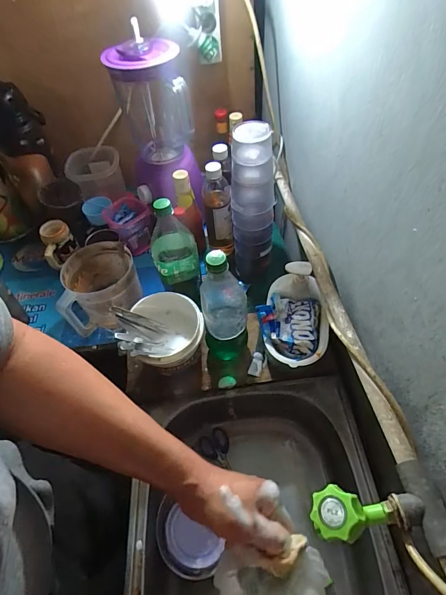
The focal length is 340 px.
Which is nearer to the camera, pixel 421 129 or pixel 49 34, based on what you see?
pixel 421 129

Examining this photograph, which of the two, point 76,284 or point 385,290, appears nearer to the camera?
point 385,290

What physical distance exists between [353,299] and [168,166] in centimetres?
53.1

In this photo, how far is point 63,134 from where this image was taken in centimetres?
100.3

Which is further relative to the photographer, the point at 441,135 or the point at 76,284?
the point at 76,284

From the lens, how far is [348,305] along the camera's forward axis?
0.59m

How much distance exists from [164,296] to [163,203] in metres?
0.16

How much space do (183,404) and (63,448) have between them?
1.037 ft

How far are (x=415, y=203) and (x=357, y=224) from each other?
0.15 m

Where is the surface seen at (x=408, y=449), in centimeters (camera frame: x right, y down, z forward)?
(21.5, 17.6, 39.2)

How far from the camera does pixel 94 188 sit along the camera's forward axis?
103.4cm

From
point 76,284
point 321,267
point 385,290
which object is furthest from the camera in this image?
point 76,284

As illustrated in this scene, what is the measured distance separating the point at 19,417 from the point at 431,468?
476mm

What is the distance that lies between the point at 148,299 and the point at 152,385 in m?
0.17

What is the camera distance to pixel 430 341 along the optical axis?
1.264ft

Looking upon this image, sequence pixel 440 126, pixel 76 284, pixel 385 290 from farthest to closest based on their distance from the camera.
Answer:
pixel 76 284
pixel 385 290
pixel 440 126

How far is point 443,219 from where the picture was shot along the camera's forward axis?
334 millimetres

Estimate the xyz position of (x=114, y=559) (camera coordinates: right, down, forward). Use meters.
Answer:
(-0.186, 0.449, 0.580)

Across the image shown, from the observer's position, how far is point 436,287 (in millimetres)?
360

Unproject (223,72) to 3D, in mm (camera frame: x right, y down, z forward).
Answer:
(2, -544, 817)

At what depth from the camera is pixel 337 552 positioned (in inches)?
25.17

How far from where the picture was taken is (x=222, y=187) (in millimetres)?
749

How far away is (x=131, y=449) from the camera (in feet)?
1.14
